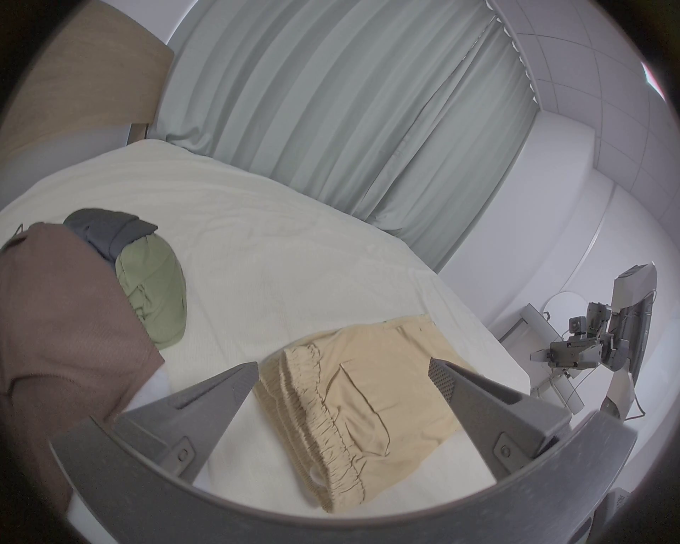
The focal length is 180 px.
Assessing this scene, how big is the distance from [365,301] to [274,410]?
0.998ft

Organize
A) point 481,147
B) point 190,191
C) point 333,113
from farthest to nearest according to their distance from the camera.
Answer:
point 481,147 > point 333,113 > point 190,191

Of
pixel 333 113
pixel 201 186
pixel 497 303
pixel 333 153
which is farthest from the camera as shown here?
pixel 497 303

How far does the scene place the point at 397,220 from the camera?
4.755 feet

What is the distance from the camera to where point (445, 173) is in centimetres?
127.4

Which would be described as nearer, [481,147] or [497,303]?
[481,147]

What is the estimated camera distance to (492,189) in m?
1.51

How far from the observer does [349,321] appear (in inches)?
12.95

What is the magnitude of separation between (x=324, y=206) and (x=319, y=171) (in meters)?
0.23

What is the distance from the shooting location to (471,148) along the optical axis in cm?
117.3

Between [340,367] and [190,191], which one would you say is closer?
[340,367]

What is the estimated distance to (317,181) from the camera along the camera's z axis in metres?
1.08

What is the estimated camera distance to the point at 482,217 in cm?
170.5

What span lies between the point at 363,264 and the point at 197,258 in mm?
465

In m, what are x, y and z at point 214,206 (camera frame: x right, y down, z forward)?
(-0.314, -0.166, 0.388)

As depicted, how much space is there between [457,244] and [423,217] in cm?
70.8

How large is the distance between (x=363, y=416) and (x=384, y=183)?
132.9 centimetres

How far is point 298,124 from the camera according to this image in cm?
83.1

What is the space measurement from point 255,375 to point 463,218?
2.15 metres

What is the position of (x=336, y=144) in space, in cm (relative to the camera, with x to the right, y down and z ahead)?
(-2.2, -77.0, 96.2)

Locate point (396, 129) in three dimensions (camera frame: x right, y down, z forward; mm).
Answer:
(377, -956, 1001)

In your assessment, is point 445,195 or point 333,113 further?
point 445,195

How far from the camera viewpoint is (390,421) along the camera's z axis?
15.5 centimetres
